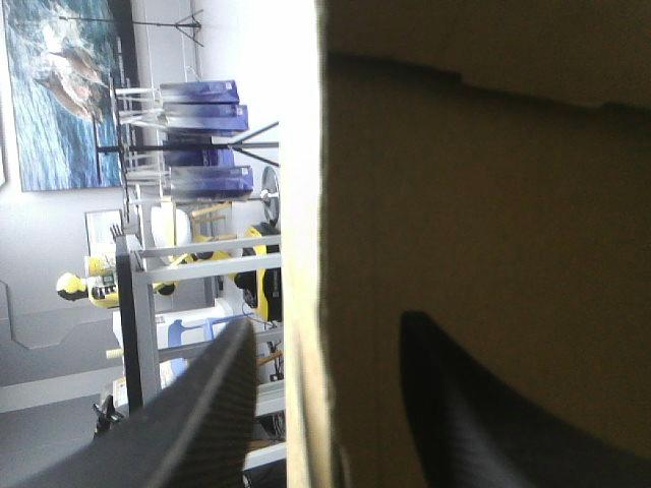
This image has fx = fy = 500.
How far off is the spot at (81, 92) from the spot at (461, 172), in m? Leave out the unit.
4.66
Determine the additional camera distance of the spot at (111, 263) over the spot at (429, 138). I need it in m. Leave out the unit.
2.33
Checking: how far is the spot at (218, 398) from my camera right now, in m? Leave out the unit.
0.09
